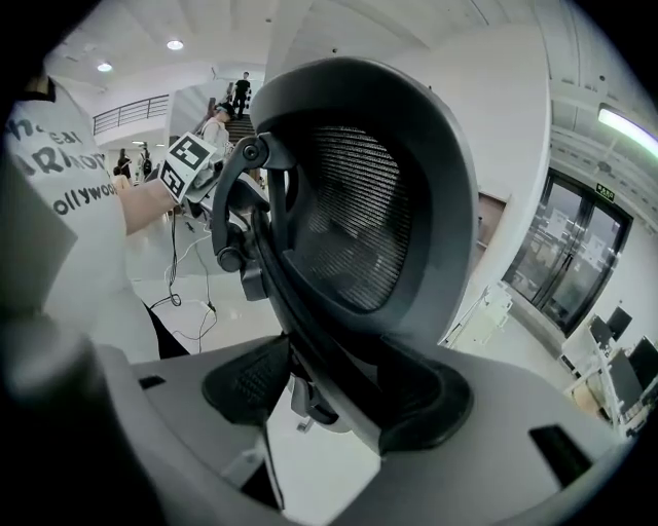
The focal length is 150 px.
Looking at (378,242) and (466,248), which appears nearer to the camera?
(466,248)

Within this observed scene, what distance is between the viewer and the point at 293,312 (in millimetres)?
102

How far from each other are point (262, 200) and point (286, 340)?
10.92 inches

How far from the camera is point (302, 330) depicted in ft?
0.31

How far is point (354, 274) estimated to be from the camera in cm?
11.0

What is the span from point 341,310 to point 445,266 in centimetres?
7.1

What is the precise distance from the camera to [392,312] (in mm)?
91

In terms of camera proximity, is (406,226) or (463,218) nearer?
(463,218)

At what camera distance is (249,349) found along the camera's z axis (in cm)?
6.2

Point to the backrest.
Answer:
[361,204]

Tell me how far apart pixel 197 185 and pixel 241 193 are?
3.23 inches

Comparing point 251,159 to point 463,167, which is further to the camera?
point 251,159

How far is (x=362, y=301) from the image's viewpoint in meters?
0.10

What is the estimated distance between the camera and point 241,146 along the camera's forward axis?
12.5cm

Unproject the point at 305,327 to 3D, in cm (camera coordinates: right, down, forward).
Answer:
(-1.7, 4.3, 9.6)

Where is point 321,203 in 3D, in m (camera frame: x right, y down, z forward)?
(-0.010, -0.049, 0.129)

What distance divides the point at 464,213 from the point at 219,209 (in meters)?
0.21

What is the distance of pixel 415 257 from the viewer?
0.08 metres
